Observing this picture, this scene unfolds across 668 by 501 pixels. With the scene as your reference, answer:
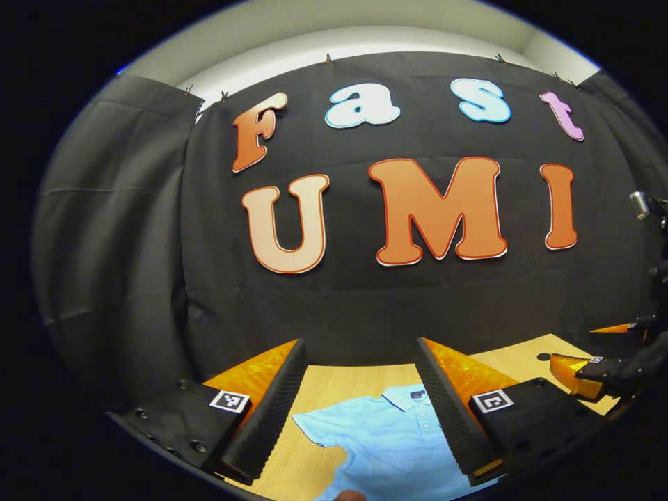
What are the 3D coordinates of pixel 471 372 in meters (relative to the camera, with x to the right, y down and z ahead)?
(0.070, 0.074, 0.084)

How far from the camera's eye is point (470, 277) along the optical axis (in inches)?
21.45

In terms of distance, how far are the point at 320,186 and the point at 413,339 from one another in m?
0.60

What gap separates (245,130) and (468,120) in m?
0.80

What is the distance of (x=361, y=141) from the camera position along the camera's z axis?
0.58 metres

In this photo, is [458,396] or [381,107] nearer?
[458,396]

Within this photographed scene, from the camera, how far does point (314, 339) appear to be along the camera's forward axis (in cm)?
67.8

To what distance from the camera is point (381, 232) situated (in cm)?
59.5

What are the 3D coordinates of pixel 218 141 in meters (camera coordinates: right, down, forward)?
(-0.493, -0.503, 0.723)

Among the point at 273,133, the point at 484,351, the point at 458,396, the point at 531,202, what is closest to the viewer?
the point at 458,396

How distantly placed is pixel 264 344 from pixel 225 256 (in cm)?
37.2

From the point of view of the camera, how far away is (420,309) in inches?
23.49

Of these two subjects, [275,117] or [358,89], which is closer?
[358,89]

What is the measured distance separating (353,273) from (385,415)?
446 millimetres

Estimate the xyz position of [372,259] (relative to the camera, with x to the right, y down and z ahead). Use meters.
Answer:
(0.107, 0.030, 0.610)

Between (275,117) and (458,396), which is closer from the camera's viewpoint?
(458,396)

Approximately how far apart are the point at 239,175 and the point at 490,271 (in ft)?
2.92

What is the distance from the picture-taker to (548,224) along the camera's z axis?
41.4 centimetres

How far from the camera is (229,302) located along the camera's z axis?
2.287ft

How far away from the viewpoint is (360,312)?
2.095 feet

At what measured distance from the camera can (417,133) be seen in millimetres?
540

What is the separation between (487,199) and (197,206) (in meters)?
0.95

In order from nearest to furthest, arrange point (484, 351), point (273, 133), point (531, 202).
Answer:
point (531, 202) → point (484, 351) → point (273, 133)
